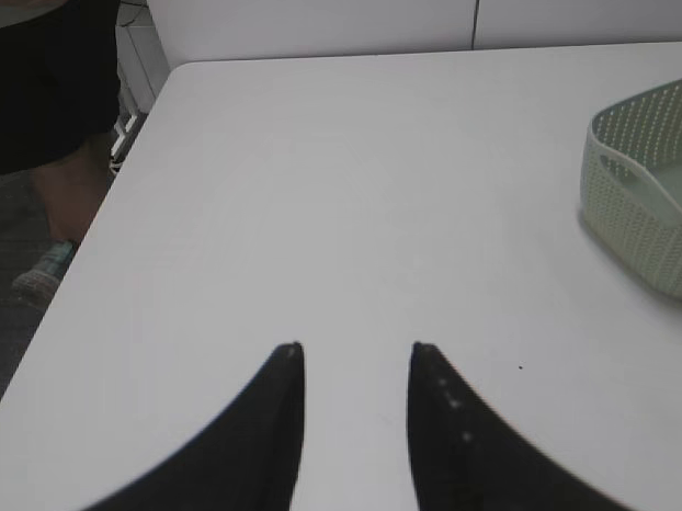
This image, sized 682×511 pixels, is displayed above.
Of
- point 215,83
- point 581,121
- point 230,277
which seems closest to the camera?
point 230,277

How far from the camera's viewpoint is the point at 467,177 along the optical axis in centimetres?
49.3

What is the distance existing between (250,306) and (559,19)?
1.605ft

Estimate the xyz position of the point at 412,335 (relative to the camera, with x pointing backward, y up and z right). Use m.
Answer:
(-0.391, -0.057, 0.052)

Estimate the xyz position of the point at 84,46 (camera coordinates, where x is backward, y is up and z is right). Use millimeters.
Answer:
(-805, 312, -382)

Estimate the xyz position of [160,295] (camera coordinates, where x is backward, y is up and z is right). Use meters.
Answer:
(-0.439, -0.032, -0.146)

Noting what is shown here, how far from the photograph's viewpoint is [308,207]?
19.23 inches

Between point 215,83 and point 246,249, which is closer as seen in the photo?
point 246,249

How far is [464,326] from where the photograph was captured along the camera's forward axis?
392mm

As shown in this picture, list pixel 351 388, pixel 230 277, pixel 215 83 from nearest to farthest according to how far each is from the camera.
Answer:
pixel 351 388, pixel 230 277, pixel 215 83

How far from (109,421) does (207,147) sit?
29.3cm

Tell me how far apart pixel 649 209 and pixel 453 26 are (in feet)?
1.236

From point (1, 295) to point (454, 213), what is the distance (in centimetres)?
134.2

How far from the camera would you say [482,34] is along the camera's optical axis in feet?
2.093

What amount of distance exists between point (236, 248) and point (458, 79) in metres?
0.324

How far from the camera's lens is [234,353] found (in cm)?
39.8

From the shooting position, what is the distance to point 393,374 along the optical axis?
0.372 metres

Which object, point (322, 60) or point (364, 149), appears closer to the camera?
point (364, 149)

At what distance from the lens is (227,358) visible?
0.397 metres

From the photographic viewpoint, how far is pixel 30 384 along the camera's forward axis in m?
0.403

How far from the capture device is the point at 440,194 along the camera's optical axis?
482 mm

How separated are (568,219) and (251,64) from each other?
42.8 centimetres
